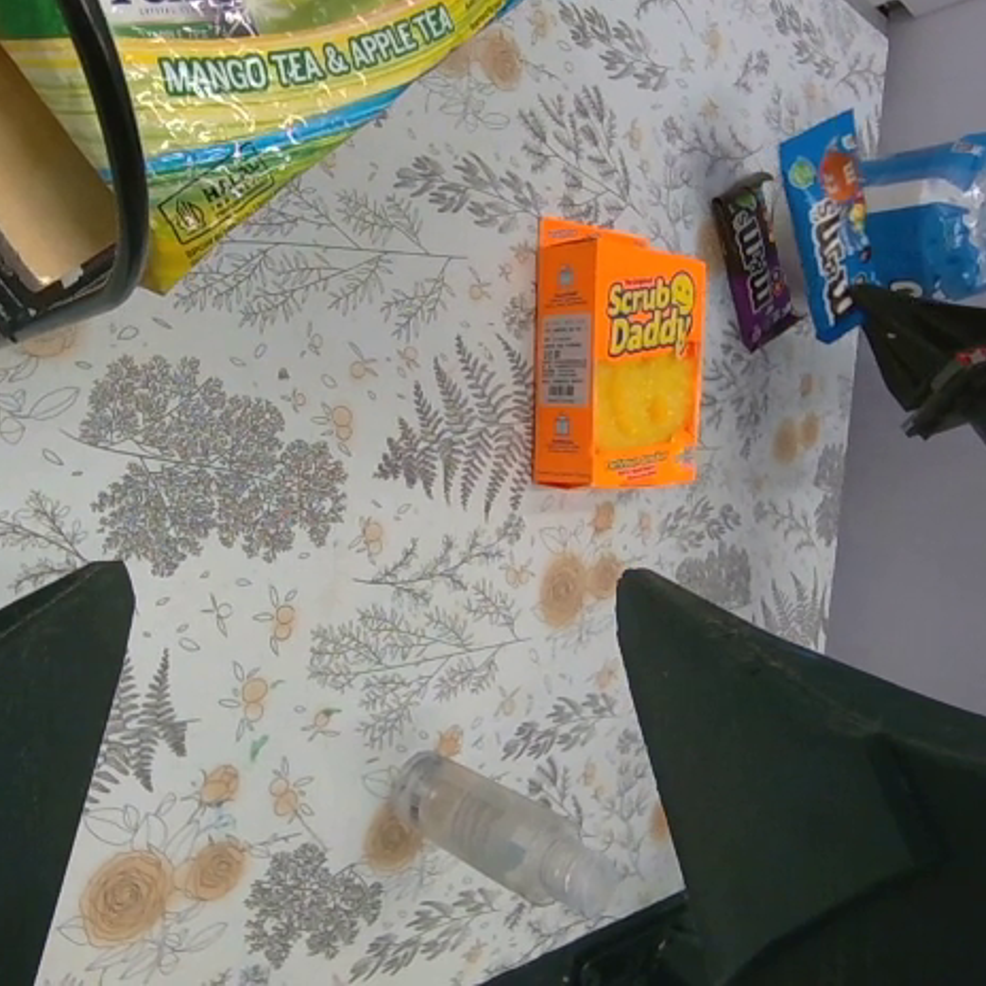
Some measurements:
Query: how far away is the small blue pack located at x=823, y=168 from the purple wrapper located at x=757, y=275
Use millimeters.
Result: 89 millimeters.
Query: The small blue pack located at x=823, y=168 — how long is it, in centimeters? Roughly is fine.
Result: 13 centimeters.
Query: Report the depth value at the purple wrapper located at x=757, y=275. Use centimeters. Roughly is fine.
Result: 59 centimeters.
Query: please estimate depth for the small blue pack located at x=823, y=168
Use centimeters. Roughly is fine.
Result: 51 centimeters.
